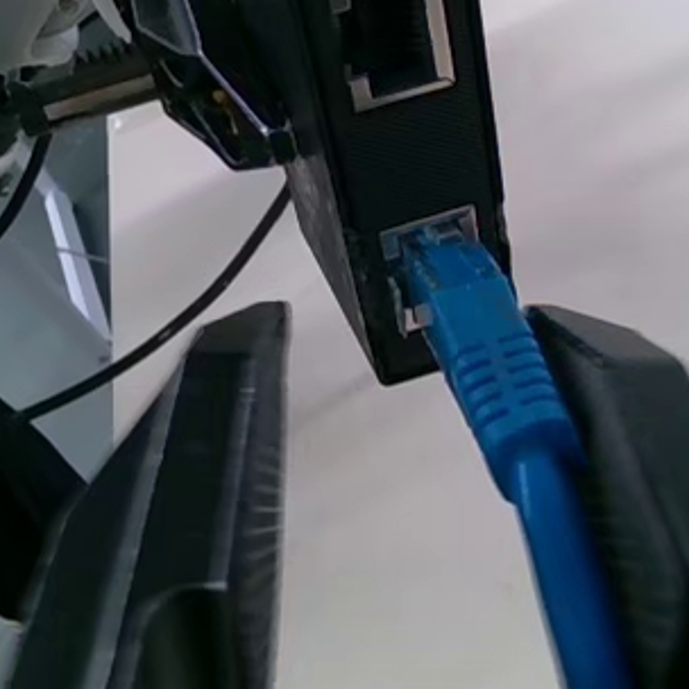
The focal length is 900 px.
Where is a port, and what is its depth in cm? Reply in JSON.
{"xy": [386, 5], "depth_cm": 10.0}
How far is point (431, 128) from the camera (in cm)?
10.6
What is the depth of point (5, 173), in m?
0.291
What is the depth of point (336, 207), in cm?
11.1
